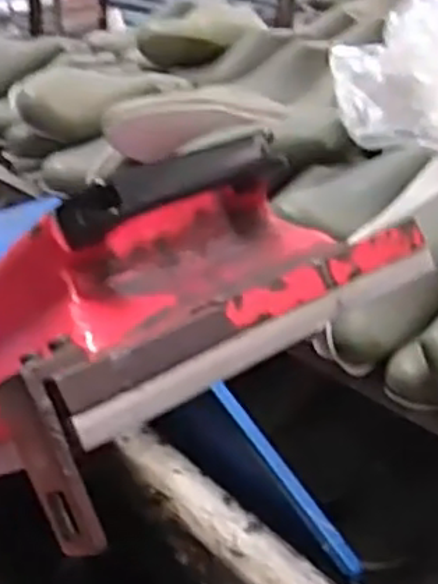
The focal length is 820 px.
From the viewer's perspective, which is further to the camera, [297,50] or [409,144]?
[297,50]

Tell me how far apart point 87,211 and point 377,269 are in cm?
18.8

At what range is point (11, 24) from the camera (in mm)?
2398

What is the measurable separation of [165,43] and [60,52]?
0.541 feet

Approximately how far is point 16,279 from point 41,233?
0.167 ft

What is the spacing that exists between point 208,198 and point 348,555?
440 millimetres

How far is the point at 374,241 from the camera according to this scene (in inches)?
20.88

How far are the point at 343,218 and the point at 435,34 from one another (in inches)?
8.73

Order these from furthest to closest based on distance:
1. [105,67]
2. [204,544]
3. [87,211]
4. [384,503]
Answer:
[105,67] > [384,503] > [204,544] > [87,211]

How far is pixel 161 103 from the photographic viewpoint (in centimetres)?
98.7

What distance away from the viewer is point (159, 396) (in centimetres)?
42.0

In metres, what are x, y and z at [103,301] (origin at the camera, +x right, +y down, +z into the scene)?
(-0.066, 0.006, 0.473)

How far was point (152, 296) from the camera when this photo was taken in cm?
48.2

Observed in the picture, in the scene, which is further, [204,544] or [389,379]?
[204,544]

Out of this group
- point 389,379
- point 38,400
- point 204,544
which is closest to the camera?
point 38,400

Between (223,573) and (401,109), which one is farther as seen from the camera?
(401,109)

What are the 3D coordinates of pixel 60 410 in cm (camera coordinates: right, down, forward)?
(-7.5, 5.6, 38.6)

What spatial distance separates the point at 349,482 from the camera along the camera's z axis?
3.503 ft

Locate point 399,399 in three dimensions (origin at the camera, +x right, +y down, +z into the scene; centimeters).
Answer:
(16.5, 9.9, 74.9)

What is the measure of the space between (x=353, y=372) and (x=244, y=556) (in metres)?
0.234

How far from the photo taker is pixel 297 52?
1332mm

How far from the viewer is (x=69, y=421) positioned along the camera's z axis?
387 mm

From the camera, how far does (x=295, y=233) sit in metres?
0.555
